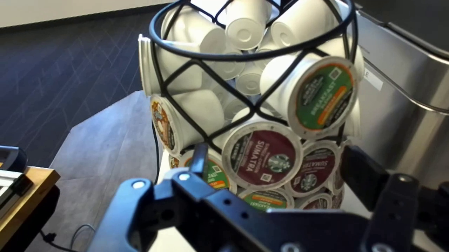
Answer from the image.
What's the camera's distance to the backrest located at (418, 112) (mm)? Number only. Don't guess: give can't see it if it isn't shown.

can't see it

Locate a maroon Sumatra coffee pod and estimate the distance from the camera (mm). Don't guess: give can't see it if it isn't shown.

(263, 158), 162mm

